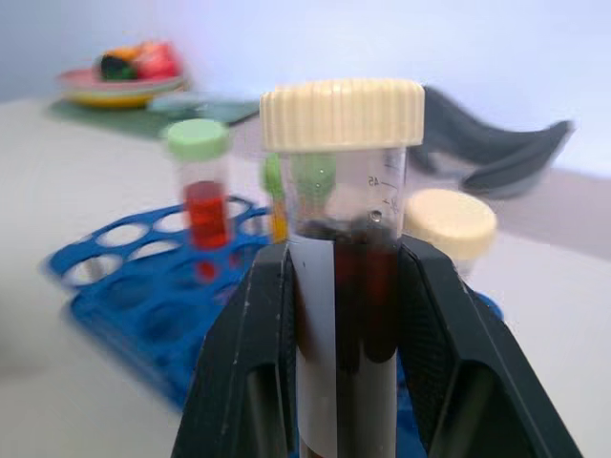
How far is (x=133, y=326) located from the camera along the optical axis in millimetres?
180

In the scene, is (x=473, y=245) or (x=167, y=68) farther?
(x=167, y=68)

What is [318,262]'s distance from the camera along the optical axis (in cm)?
7.4

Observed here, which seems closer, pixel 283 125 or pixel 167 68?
pixel 283 125

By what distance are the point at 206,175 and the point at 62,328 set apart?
0.14 metres

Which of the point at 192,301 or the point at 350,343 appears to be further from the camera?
the point at 192,301

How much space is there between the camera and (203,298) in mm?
198

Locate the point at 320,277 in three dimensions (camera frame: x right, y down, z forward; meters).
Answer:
(0.004, 0.010, 0.075)

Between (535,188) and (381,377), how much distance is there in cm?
41.0

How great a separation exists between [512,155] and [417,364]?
381mm

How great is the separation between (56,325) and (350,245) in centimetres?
23.6

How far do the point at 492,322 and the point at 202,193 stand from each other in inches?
7.09

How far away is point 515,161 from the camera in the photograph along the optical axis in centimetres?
37.6

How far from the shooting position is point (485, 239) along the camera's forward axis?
139mm

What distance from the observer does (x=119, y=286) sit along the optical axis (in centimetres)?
20.8

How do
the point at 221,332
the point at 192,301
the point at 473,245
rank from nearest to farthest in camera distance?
the point at 221,332
the point at 473,245
the point at 192,301

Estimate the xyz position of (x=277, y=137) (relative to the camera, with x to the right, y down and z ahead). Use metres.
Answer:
(-0.004, -0.017, 0.071)

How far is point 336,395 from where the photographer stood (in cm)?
8.1

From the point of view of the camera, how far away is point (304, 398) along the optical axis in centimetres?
8.5

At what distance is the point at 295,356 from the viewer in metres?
0.08

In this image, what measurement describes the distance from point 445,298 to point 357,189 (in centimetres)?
2.5

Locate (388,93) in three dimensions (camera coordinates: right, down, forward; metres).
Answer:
(0.015, -0.023, 0.065)

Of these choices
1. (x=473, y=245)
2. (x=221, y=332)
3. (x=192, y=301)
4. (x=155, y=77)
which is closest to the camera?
(x=221, y=332)
